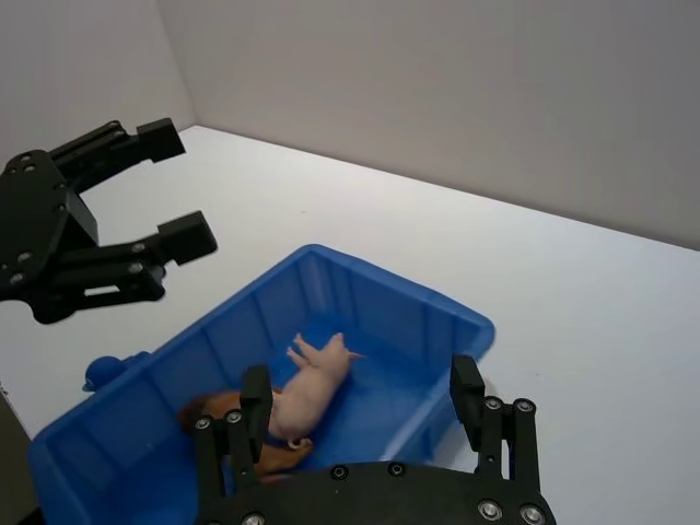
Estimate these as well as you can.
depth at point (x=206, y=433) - 0.142 metres
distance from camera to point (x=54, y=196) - 0.185 metres
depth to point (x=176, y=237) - 0.173 metres
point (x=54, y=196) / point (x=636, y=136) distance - 0.457 metres
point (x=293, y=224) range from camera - 0.540 metres
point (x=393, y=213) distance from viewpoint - 0.532 metres
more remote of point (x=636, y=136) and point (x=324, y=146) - Point (x=324, y=146)
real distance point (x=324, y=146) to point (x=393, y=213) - 0.217 metres
